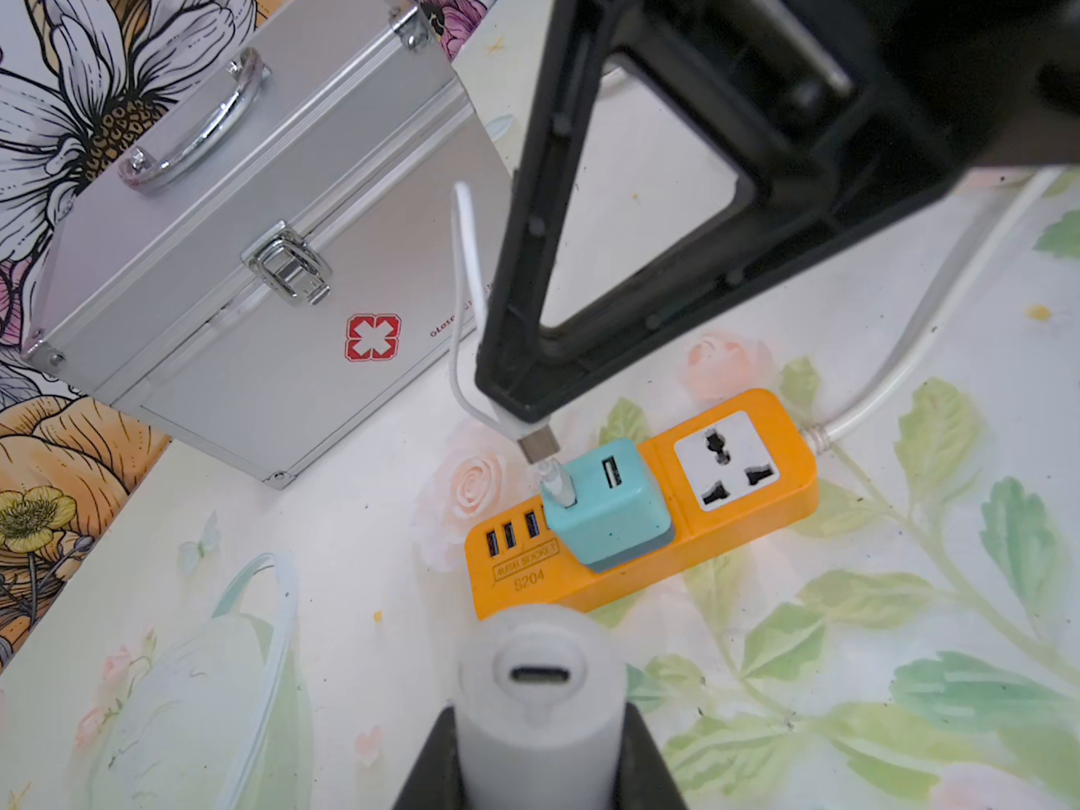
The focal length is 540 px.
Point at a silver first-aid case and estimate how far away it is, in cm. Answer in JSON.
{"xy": [241, 303], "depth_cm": 29.4}
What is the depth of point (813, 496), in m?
0.224
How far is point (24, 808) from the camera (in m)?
0.371
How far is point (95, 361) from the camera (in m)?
0.279
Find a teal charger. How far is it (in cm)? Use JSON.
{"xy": [615, 524], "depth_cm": 20.0}
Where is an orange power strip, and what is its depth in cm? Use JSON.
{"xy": [535, 571], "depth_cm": 24.6}
